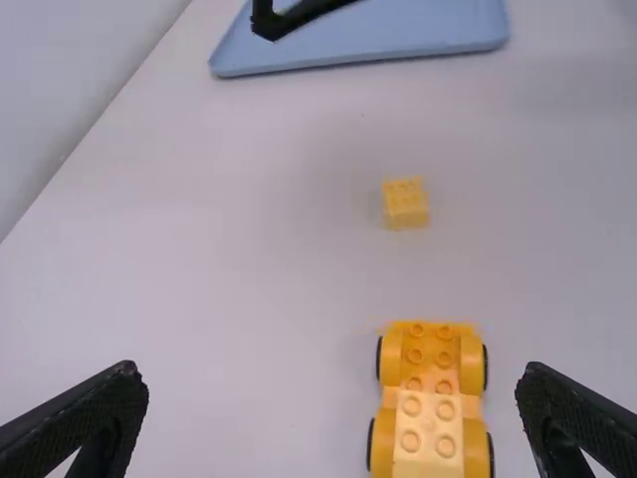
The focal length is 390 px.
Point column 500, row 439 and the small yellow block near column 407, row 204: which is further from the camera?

small yellow block near column 407, row 204

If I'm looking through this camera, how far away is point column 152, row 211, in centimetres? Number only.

37.6

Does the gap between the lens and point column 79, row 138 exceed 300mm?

yep

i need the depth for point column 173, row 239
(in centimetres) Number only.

34.7

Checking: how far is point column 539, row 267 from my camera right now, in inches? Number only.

10.4

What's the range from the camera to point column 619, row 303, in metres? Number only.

0.240

